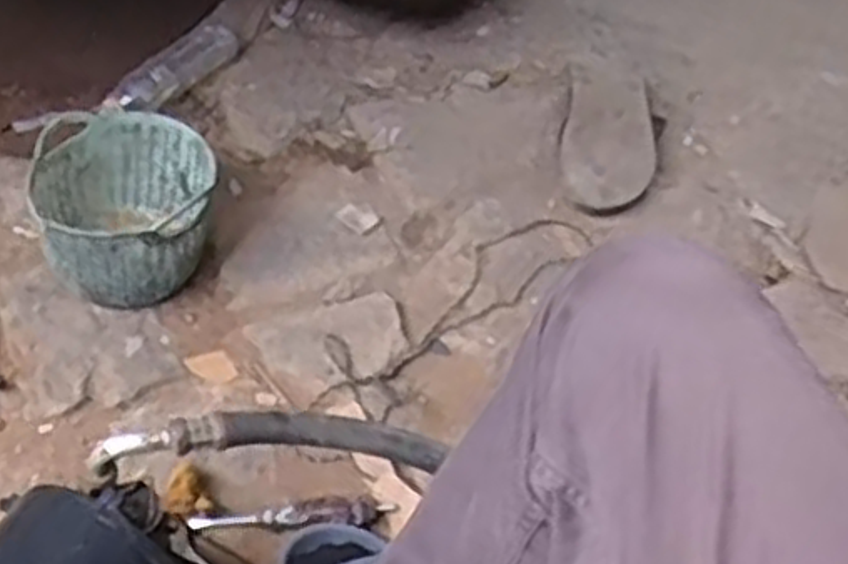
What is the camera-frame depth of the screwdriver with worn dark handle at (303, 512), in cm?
100.3
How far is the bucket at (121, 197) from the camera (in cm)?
116.9
